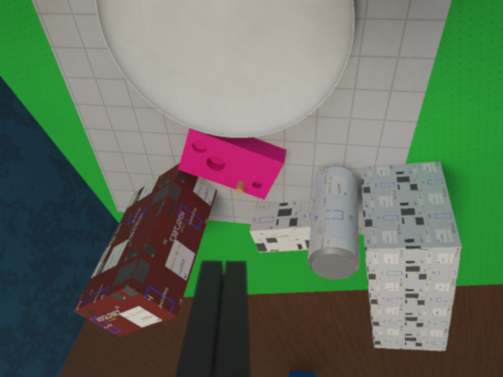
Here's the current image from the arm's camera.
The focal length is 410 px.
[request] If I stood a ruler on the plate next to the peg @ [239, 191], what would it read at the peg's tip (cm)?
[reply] 1.4
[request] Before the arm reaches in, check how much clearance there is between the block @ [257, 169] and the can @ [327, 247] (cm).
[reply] 4.8
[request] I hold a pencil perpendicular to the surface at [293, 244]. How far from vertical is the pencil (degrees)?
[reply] 0
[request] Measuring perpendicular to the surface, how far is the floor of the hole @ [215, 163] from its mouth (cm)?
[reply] 1.3
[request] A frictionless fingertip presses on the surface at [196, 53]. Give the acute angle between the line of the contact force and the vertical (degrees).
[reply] 0
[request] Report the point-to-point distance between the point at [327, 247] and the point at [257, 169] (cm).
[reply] 13.5
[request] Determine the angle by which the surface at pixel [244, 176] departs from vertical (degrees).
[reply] 90
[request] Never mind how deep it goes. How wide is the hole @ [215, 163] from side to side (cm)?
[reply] 2.4
